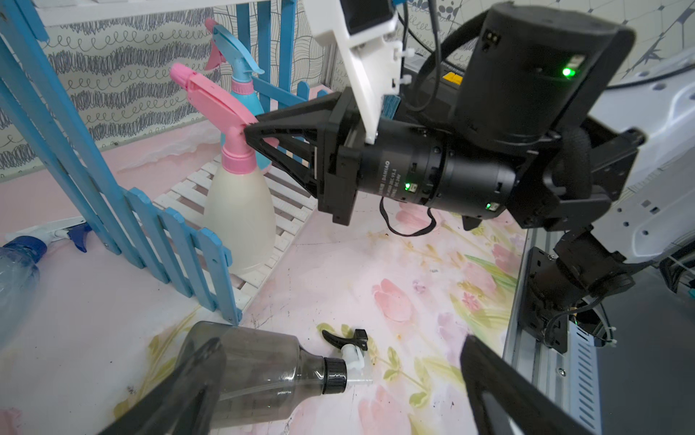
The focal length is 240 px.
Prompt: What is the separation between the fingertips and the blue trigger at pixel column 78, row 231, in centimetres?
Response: 40.8

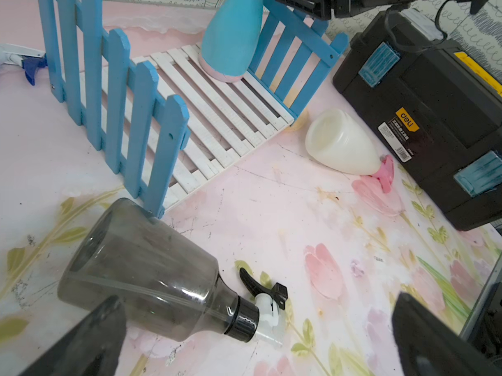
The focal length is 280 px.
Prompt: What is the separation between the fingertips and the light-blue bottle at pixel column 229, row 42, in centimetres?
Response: 37.4

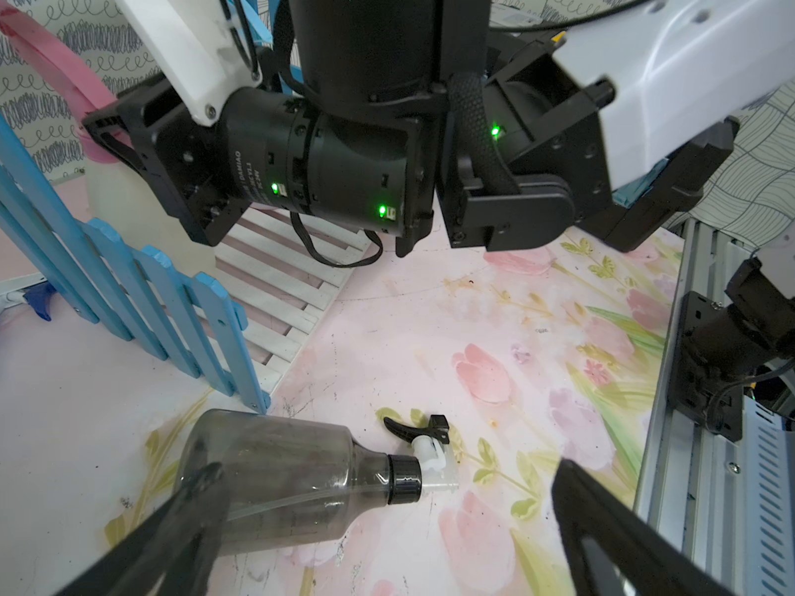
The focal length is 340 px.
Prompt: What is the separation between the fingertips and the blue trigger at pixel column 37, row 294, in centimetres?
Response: 39.1

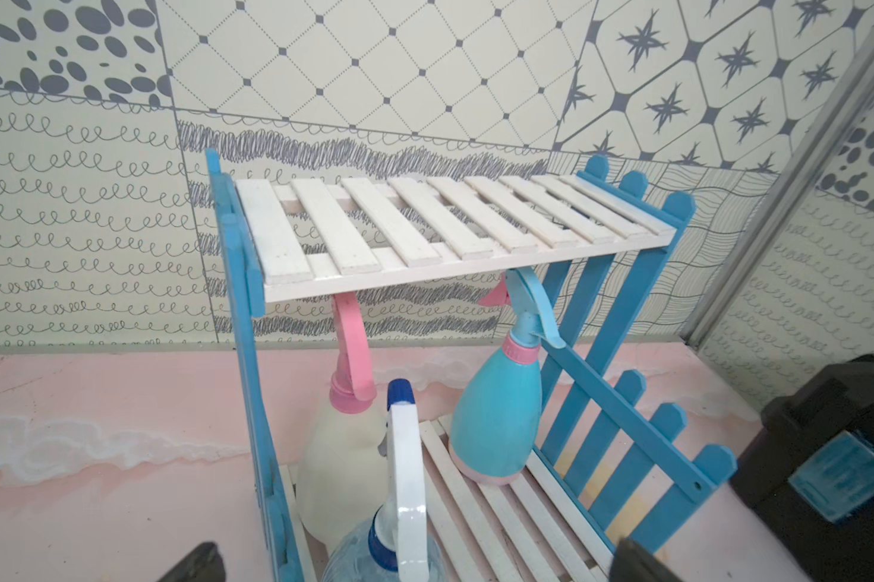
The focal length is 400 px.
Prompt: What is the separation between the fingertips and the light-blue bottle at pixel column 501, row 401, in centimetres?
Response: 26.8

